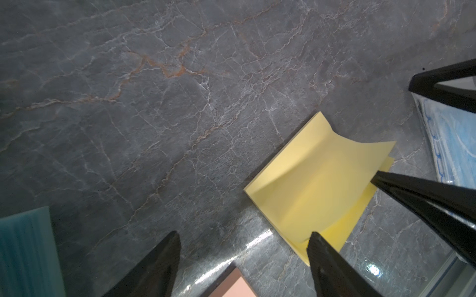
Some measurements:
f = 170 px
1. Which way is the thin yellow paper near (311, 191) from the fingertips, left or right, and how far in inches? A rough figure will do.
Roughly 2 inches to the right.
2. How far forward, along the gripper's axis, is the thin yellow paper from the tips of the jaws in inches? A rough figure will do.
The thin yellow paper is 2 inches ahead.
